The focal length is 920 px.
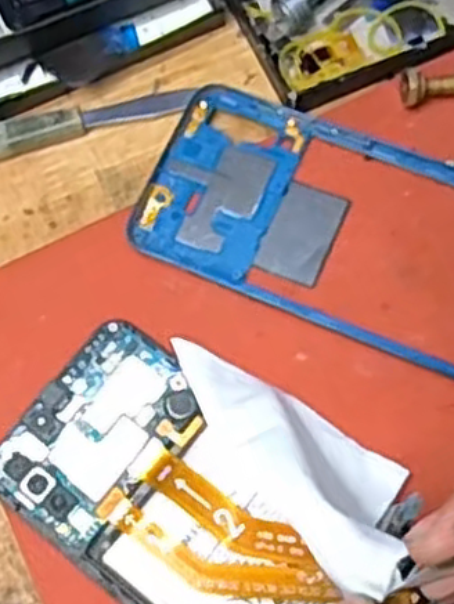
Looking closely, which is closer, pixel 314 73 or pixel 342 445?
pixel 342 445

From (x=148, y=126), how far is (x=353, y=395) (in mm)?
131

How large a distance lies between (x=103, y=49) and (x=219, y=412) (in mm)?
153

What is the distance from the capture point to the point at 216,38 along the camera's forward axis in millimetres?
367

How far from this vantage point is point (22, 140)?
34.4 cm

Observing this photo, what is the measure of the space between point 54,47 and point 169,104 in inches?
1.96

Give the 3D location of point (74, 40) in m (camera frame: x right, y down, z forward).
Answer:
(-0.059, -0.102, 0.354)

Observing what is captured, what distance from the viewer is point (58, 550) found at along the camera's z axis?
0.293 metres

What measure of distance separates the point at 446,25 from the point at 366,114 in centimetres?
5.3

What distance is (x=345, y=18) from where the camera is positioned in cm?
36.4

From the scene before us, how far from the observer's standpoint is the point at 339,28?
1.191 ft

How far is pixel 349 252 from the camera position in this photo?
12.93 inches

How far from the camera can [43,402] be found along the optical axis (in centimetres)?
30.8

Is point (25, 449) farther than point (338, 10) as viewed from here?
No

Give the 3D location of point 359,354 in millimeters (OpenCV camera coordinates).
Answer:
(45, 18, 315)

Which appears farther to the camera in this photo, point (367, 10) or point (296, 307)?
point (367, 10)

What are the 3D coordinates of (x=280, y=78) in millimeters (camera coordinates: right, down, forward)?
(21, -88, 359)

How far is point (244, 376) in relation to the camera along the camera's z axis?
0.308m

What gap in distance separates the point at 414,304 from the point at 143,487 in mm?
111

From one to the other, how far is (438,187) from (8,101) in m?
0.165

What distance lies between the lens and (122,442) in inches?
11.88
